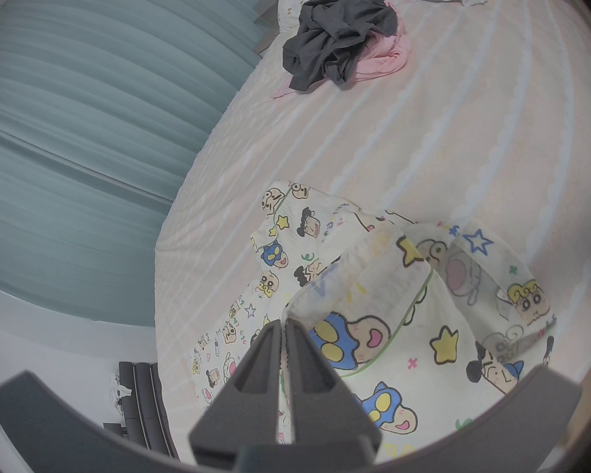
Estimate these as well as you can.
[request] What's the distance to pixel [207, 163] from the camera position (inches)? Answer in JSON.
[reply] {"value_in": 29.9}
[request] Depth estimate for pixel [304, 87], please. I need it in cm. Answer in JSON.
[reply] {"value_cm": 35.5}
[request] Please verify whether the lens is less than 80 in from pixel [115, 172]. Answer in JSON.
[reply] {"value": true}
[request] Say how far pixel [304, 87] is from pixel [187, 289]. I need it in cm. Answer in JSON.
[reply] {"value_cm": 66.4}
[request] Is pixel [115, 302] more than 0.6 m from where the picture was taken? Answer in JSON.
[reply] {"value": true}
